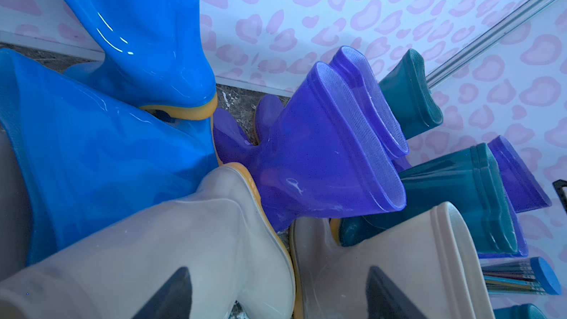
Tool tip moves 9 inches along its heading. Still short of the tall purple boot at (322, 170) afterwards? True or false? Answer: False
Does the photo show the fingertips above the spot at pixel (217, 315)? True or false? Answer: True
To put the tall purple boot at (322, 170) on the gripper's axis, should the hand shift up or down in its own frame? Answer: Down
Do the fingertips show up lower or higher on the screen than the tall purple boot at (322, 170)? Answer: Lower
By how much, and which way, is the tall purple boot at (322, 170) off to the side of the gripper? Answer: Right 2.0 inches
